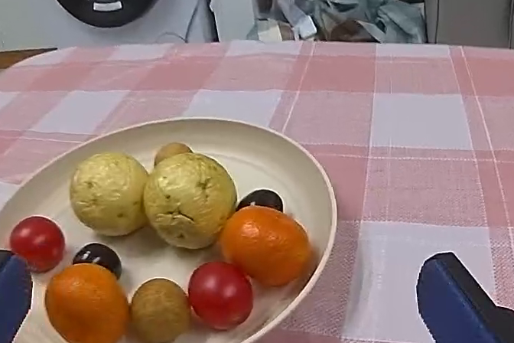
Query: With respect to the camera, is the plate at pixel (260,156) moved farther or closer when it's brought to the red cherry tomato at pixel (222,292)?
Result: closer
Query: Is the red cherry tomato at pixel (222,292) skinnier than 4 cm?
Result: yes
